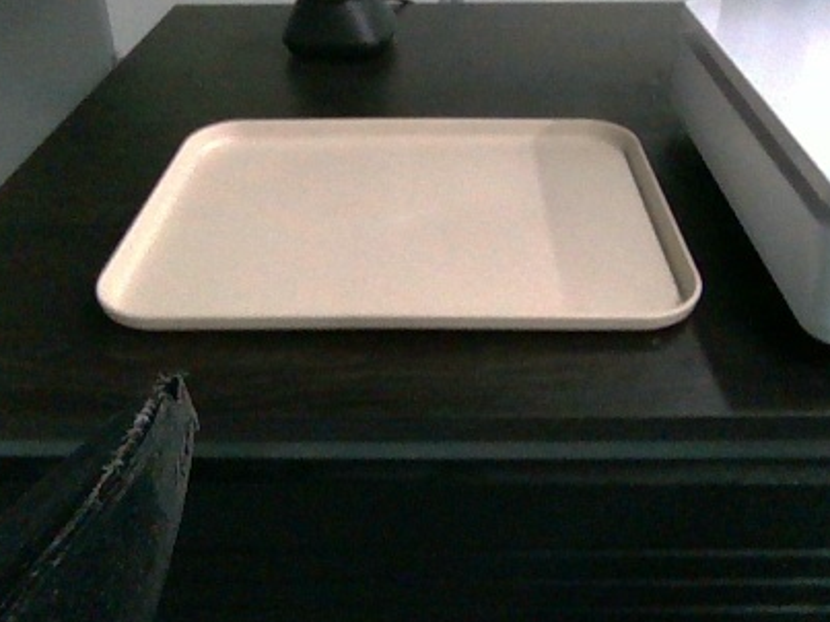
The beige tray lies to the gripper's left.
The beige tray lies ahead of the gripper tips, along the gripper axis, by 34 cm.
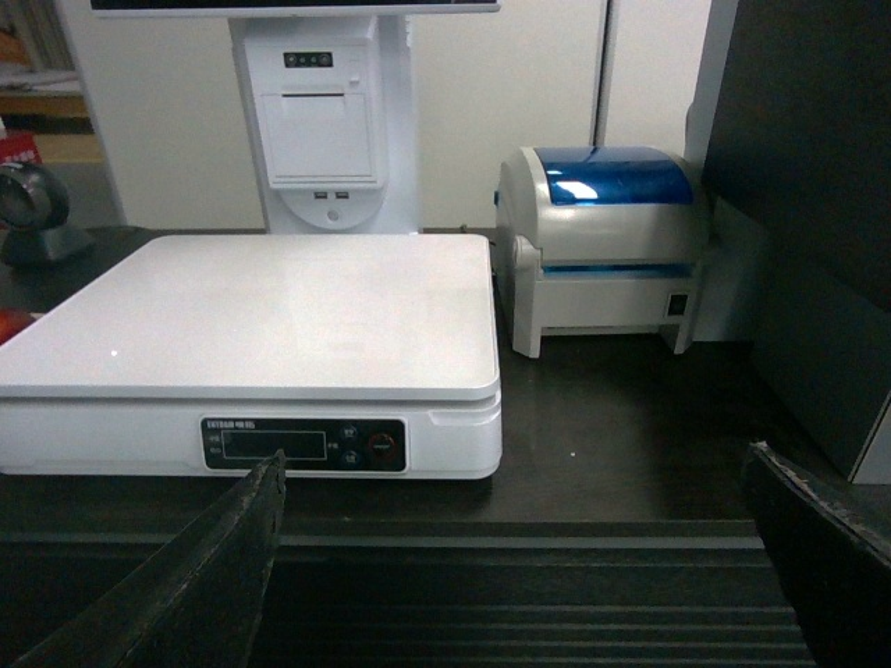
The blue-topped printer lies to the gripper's right.
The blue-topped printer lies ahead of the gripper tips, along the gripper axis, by 38 cm.
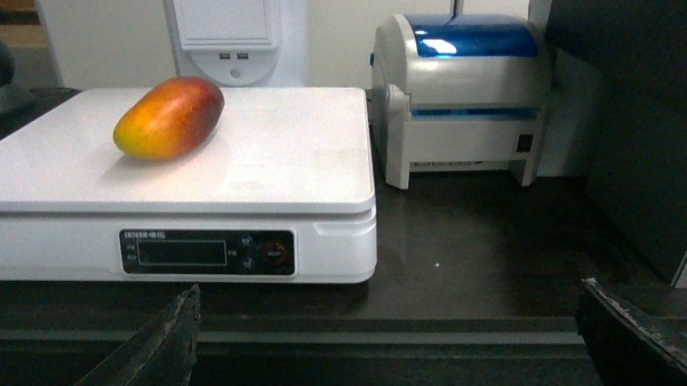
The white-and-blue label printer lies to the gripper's right.
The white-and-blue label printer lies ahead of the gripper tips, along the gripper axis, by 39 cm.
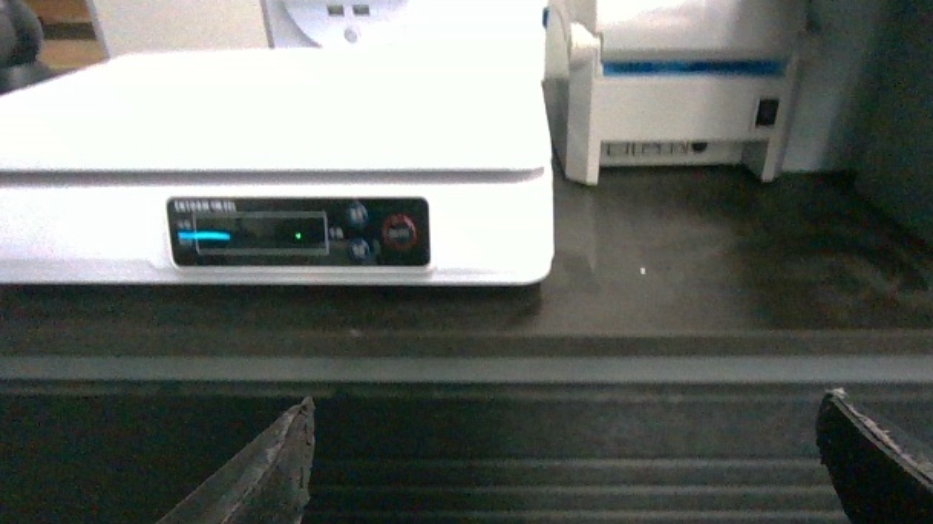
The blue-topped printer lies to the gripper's right.
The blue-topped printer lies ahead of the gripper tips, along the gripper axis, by 38 cm.
